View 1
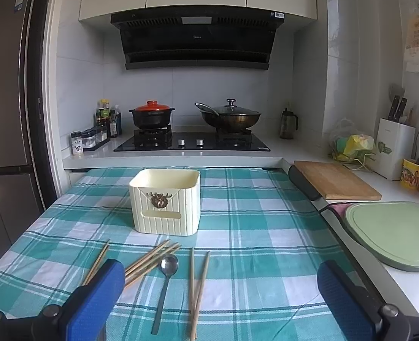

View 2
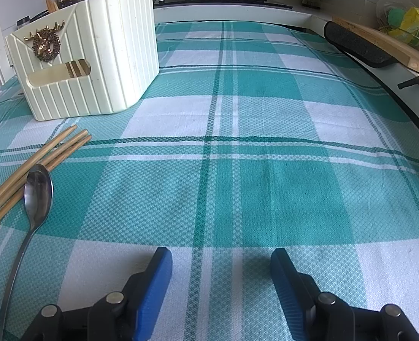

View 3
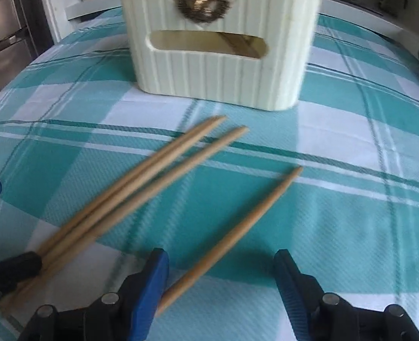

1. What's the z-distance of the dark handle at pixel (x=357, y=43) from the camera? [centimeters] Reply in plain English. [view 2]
Depth: 32.8cm.
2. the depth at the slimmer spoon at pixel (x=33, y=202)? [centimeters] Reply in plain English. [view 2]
That's 13.4cm.
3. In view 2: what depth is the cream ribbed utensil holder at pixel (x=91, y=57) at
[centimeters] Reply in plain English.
Roughly 17.9cm from the viewpoint.
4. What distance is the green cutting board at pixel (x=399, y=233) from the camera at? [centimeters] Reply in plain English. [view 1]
39.4cm from the camera.
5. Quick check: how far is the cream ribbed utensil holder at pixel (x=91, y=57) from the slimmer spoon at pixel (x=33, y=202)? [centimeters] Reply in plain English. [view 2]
13.6cm or so.
